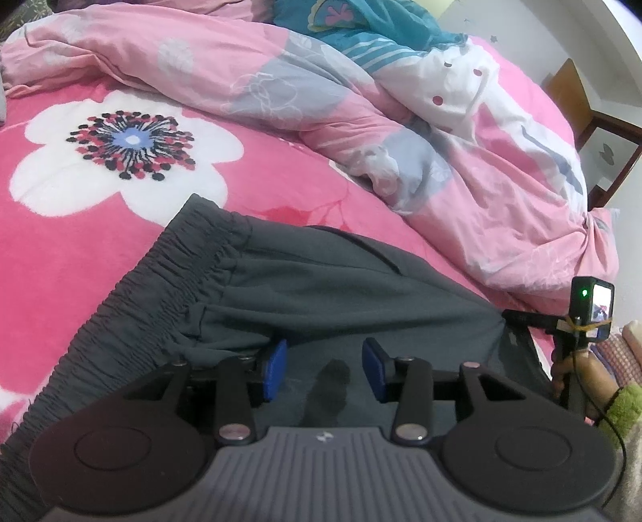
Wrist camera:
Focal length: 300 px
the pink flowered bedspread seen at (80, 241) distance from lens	12.5 centimetres.
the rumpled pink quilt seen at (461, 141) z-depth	49.3 centimetres.
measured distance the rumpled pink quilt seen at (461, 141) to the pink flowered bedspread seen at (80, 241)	59.5 centimetres.
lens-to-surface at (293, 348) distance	15.7 centimetres.
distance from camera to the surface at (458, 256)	41.1 centimetres.
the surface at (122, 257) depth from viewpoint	13.8 centimetres.
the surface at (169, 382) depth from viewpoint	7.7 centimetres.
